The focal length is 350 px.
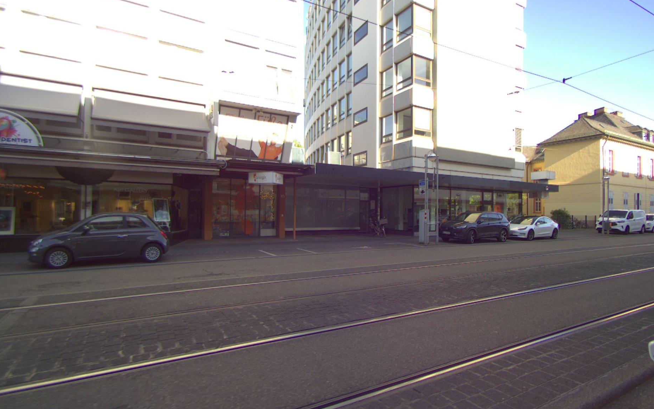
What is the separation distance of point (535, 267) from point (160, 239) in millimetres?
10650

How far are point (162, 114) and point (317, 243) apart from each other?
832 centimetres

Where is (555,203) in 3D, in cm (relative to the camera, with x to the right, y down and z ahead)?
(2488, -14, 3765)

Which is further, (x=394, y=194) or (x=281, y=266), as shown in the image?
(x=394, y=194)

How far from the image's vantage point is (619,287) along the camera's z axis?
6391mm

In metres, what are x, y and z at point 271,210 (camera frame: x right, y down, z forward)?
(-3.19, 0.34, 19.91)

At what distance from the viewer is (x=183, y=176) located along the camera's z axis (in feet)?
55.5

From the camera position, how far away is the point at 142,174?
1419 cm

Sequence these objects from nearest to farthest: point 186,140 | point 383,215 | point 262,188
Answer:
point 186,140
point 262,188
point 383,215

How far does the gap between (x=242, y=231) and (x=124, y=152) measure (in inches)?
297

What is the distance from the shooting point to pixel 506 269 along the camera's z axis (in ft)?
27.2

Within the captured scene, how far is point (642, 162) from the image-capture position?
131 ft

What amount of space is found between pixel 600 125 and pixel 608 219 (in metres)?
15.3

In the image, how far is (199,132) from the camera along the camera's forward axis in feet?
47.5

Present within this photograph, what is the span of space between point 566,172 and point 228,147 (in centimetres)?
3596

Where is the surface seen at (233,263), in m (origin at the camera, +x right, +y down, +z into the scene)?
(-2.70, 1.64, 10.05)

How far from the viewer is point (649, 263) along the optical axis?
31.1 ft

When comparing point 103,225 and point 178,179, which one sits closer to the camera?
point 103,225

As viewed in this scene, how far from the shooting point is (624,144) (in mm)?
37693

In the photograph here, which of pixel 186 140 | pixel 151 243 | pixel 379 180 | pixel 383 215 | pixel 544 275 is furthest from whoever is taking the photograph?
pixel 383 215

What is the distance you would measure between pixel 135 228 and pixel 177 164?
3670 mm

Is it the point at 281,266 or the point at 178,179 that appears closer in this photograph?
the point at 281,266

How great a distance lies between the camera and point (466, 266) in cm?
881
